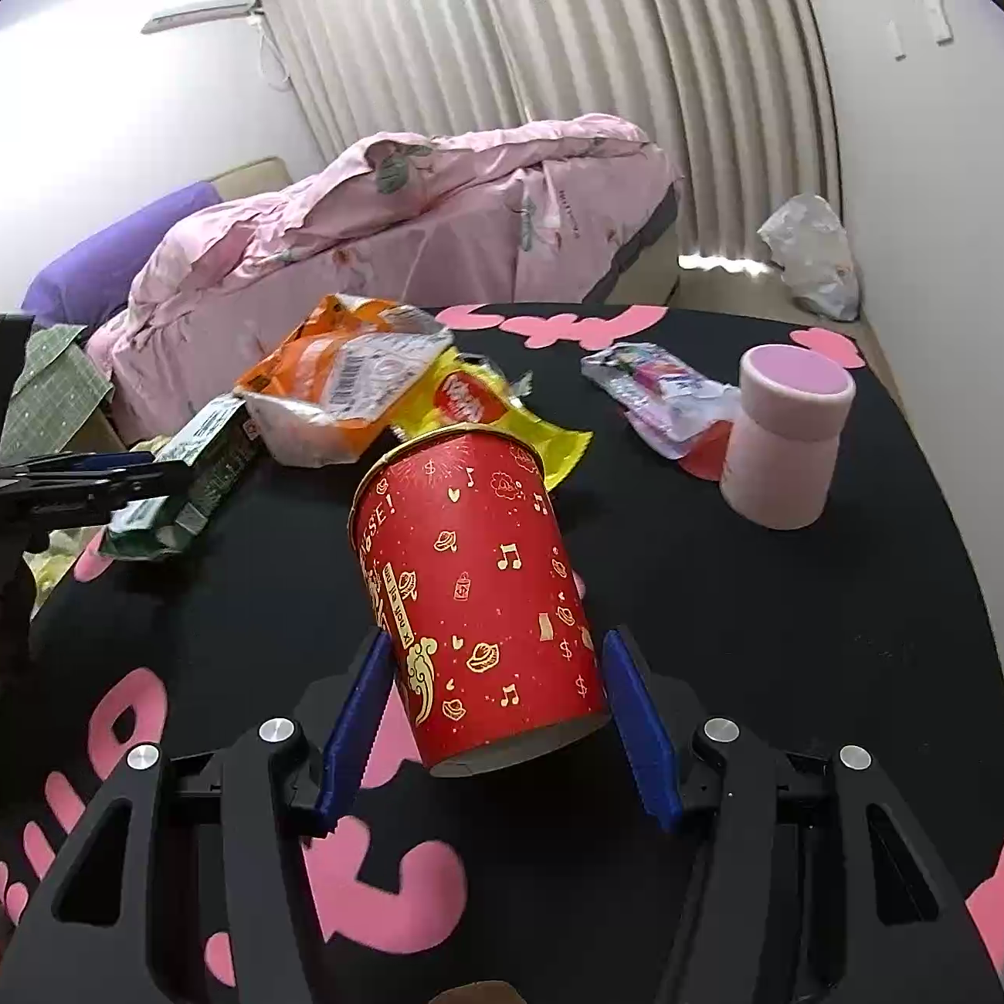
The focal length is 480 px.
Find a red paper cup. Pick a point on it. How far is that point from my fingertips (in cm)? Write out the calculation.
Where the fingertips would meet: at (501, 651), depth: about 12.9 cm
Red paper cup: at (482, 595), depth: about 11.1 cm
Ahead = object depth - fingertip depth = 11.1 - 12.9 = -1.8 cm
Right of the fingertips: about -0.5 cm
Down from the fingertips: about -1.9 cm
Total distance = sqrt(ahead^2 + right^2 + down^2) = sqrt((-1.8)^2 + (-0.5)^2 + (-1.9)^2) = 2.7 cm
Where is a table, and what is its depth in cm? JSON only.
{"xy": [843, 657], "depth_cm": 13.4}
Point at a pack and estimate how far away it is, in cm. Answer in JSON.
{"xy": [204, 472], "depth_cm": 25.0}
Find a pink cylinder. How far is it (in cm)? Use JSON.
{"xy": [781, 441], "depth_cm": 16.0}
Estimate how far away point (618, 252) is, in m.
0.883
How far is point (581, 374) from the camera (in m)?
0.301
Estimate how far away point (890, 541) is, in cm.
16.4
